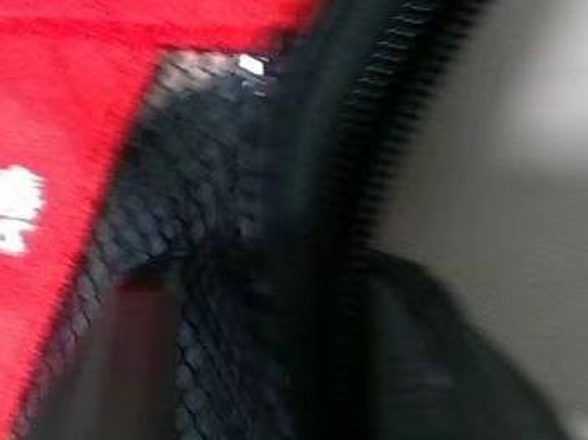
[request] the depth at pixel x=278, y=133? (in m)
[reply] 0.089 meters
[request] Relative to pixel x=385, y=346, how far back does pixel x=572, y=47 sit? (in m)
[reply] 0.026 meters
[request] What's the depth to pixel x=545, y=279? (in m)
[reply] 0.109 meters
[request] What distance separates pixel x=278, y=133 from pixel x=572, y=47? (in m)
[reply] 0.048 meters
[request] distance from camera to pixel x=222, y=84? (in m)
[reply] 0.094 meters
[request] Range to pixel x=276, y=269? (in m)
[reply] 0.090 meters
